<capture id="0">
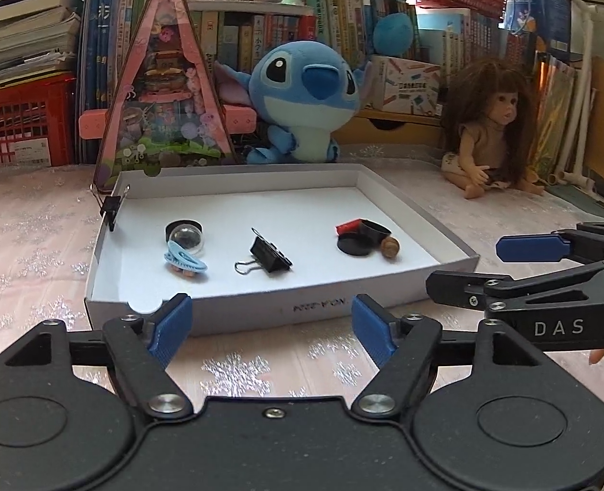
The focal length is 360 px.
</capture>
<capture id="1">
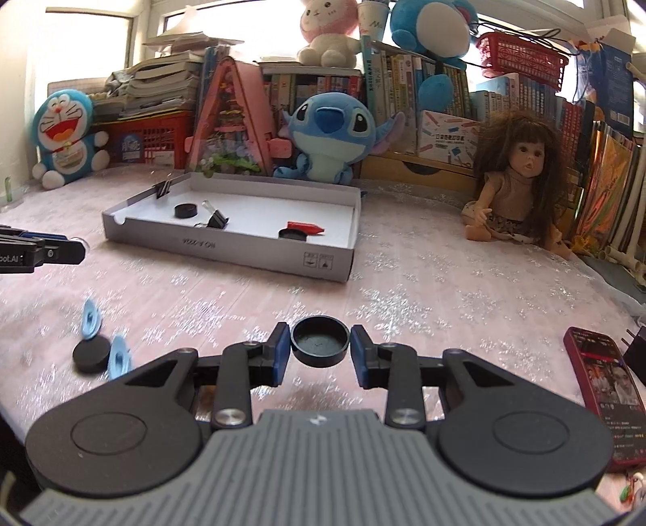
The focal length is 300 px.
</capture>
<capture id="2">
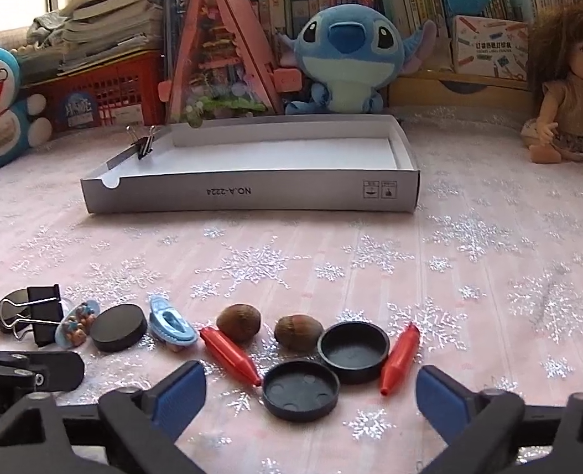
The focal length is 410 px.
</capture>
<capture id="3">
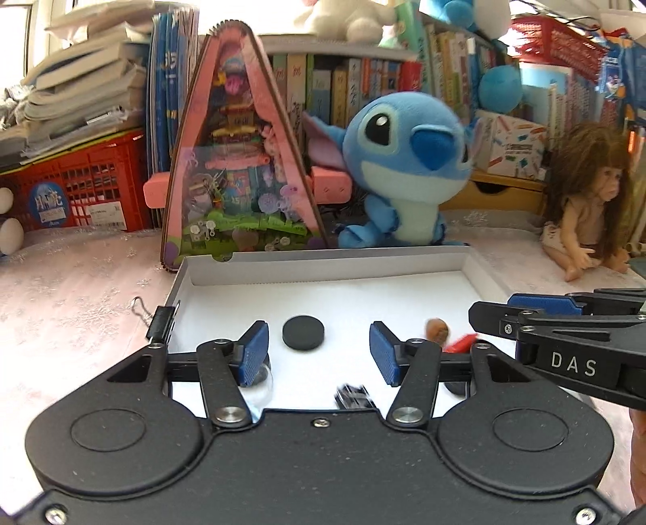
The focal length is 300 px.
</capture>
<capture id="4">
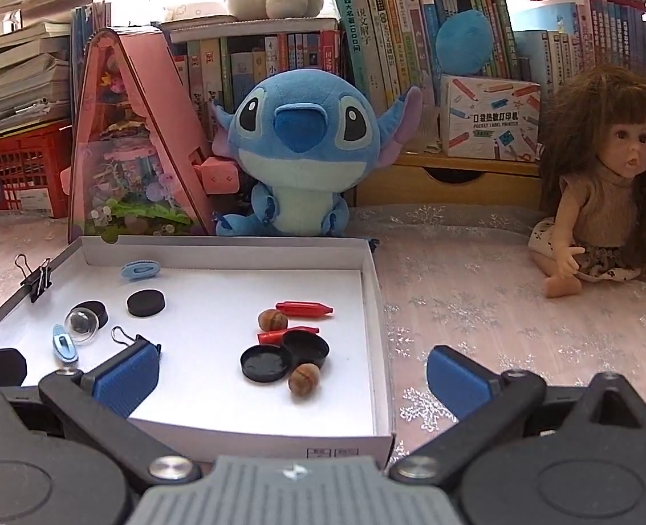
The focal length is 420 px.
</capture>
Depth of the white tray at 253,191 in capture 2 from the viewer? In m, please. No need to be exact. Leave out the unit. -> 0.33
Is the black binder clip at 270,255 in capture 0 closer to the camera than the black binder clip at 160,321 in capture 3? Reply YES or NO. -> NO.
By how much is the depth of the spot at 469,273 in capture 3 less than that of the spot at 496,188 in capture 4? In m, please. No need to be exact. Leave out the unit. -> 0.17
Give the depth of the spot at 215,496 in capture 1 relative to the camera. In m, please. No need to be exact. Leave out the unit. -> 0.03
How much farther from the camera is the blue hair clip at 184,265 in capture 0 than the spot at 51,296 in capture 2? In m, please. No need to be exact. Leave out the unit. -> 0.05
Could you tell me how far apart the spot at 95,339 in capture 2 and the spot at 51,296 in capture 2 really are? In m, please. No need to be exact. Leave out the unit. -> 0.04
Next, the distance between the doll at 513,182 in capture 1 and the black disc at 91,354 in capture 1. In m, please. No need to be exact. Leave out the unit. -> 0.59
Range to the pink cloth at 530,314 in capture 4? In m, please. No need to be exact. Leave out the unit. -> 0.35
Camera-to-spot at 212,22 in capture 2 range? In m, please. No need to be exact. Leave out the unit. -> 0.52
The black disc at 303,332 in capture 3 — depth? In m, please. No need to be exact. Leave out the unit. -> 0.23
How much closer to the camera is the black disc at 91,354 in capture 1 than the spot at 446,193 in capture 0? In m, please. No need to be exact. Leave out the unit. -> 0.35
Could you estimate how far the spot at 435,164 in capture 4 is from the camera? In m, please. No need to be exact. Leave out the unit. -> 0.48
